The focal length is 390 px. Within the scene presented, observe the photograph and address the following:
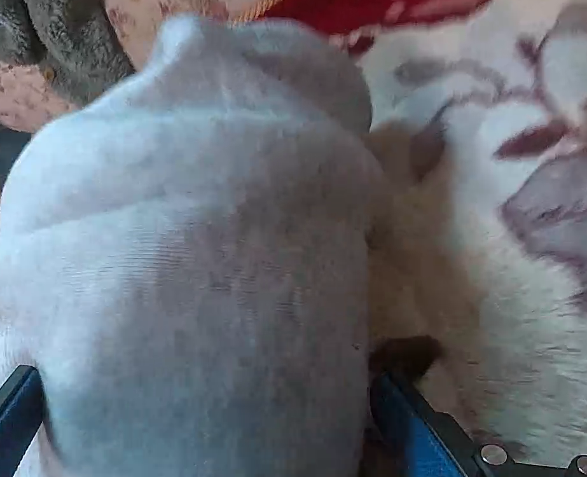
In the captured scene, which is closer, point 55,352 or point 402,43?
point 55,352

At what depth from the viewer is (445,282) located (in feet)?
0.42

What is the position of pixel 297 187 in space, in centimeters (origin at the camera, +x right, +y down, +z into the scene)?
(0.1, -1.2, 9.1)

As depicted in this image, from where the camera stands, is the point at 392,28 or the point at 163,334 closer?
the point at 163,334

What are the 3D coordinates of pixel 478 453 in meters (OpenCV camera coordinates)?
(0.045, 0.046, 0.071)

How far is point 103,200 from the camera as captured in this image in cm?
8.6

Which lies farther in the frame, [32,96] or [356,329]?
[32,96]

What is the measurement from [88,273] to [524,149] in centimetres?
14.0

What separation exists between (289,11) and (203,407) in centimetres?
31.7

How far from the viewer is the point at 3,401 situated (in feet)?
0.23

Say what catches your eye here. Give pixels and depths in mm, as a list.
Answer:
- pants (189, 262): 79 mm

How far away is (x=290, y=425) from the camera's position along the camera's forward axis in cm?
7.6

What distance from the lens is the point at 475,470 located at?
6.6 centimetres

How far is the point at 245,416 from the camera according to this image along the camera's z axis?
2.87 inches

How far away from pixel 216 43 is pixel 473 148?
0.10 m

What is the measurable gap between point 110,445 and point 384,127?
0.17 metres

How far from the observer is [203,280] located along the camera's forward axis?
0.08 m

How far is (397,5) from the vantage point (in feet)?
0.69
